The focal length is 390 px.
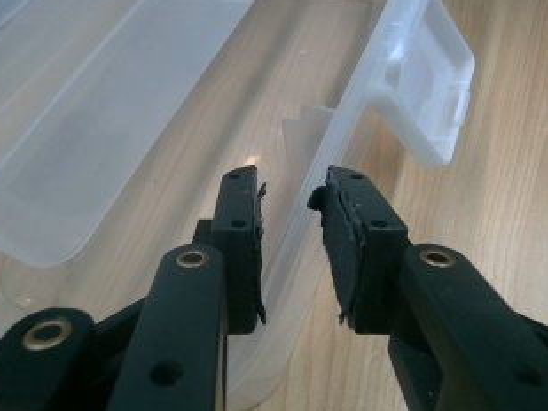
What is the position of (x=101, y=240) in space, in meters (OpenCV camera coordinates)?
(-0.100, 0.020, 0.220)

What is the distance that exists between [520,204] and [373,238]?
6.45 inches

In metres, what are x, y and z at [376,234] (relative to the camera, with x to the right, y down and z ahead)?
(0.021, 0.006, 0.079)

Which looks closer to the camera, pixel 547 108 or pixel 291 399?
pixel 291 399

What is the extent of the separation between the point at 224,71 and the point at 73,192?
135mm

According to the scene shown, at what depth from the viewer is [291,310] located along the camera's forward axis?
187 millimetres

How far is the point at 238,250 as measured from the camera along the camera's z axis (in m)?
0.082

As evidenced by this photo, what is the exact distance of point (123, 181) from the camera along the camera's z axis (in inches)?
9.48

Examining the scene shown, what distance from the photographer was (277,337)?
18.2 centimetres

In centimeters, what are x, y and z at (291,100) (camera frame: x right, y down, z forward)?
(1.2, -7.1, 26.0)

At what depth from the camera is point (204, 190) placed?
23.0cm

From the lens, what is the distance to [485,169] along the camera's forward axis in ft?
0.708

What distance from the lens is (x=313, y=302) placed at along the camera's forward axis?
0.188m

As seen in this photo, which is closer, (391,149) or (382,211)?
(382,211)

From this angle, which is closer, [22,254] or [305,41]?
[22,254]

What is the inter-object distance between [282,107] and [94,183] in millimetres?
132

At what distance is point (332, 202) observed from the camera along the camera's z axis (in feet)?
0.329

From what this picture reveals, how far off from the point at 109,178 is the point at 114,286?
75 mm

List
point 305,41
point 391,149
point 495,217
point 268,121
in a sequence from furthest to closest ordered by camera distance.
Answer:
point 305,41 > point 268,121 > point 391,149 > point 495,217

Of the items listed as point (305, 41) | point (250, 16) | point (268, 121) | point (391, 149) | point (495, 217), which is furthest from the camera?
point (250, 16)

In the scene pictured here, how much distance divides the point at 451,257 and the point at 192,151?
0.647 feet

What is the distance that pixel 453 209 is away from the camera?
0.206 meters
